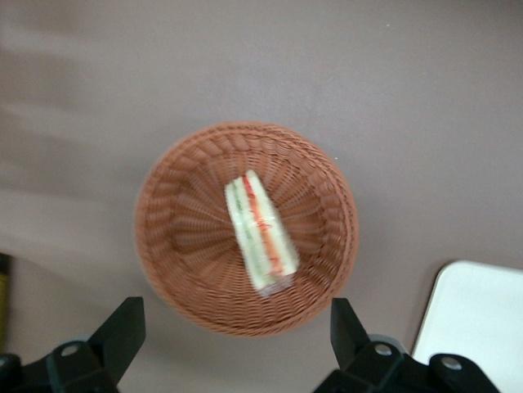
The sandwich width?
58mm
how wide would u say the basket is
290mm
What would the sandwich measure tip to tip?
154mm
Estimate how far from the lens the basket is.
465mm
